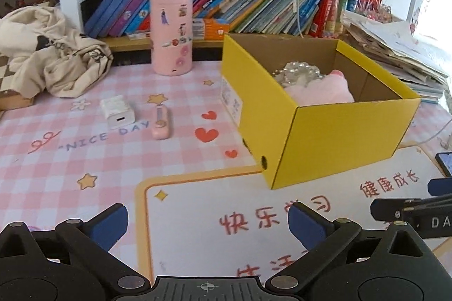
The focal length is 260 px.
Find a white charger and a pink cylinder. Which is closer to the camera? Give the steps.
White charger: at (119, 111), depth ≈ 37.1 cm
Pink cylinder: at (171, 34), depth ≈ 45.9 cm
Compare the depths: 37.1 < 45.9
Answer: white charger
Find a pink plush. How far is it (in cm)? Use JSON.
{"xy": [323, 92], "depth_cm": 28.2}
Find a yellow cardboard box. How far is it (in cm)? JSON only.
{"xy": [340, 139], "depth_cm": 27.8}
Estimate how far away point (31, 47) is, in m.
0.384
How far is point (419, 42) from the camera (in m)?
0.589
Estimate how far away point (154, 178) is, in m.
0.312
